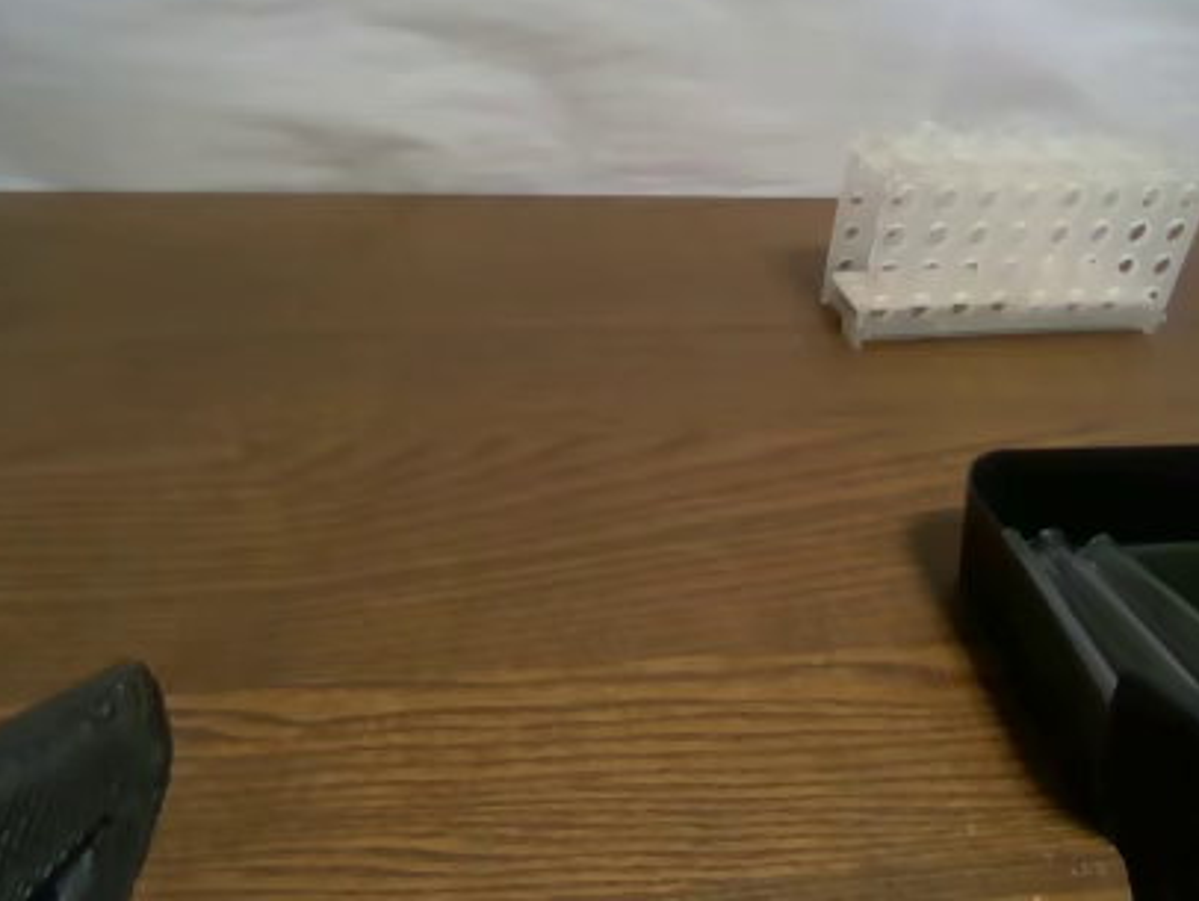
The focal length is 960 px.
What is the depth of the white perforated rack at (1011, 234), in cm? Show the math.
True size ~ 9.8 cm
Opposite edges: (1010, 136), (1020, 330)
Apparent size = sqrt((1020 - 1010)**2 + (330 - 136)**2) = 194 px
Distance from the camera = focal length * true size / apparent size = 960 * 9.8 / 194 = 48.5 cm
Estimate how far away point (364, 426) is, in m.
0.40
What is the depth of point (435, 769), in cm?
26.9
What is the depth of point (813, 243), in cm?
58.3
